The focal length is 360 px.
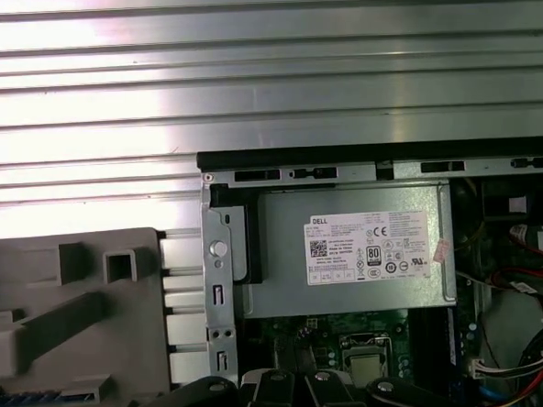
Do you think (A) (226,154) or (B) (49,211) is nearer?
(A) (226,154)

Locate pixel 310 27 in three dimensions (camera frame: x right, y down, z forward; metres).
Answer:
(0.042, -0.189, 0.392)

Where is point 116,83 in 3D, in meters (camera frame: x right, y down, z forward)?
(-0.164, -0.127, 0.385)

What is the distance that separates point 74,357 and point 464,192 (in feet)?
1.435

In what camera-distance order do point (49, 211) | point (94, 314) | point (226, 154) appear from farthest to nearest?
point (49, 211) → point (94, 314) → point (226, 154)

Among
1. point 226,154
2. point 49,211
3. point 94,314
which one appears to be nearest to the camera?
point 226,154

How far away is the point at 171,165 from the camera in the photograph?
0.382 meters

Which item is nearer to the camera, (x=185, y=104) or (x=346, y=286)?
(x=346, y=286)

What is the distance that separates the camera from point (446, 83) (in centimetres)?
39.3

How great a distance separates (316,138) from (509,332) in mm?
287

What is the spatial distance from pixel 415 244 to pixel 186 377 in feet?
0.910

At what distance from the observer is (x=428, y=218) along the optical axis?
22.5 centimetres

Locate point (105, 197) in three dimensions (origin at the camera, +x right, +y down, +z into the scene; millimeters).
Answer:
(-174, -6, 380)

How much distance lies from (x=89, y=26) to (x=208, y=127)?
0.169 metres

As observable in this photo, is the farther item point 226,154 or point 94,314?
point 94,314

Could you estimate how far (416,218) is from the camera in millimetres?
225

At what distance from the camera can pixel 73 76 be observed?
1.261 feet

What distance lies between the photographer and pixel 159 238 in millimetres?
378

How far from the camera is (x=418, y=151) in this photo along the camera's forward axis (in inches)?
8.49

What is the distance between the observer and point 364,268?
0.224 m

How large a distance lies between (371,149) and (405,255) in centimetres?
6.9

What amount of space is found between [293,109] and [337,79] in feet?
0.193

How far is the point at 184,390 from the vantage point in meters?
0.099
